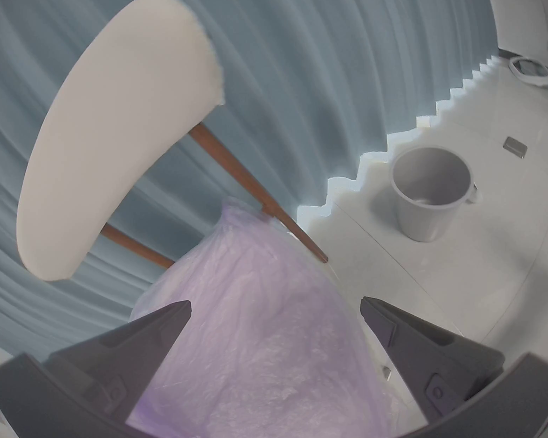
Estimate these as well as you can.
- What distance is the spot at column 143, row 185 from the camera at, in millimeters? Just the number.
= 403
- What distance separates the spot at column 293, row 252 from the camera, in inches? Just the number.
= 8.5
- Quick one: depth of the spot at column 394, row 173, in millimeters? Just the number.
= 449
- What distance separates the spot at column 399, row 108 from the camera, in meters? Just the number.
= 0.602
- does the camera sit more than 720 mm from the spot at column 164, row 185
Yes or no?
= No.
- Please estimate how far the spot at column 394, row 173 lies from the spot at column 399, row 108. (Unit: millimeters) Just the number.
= 417
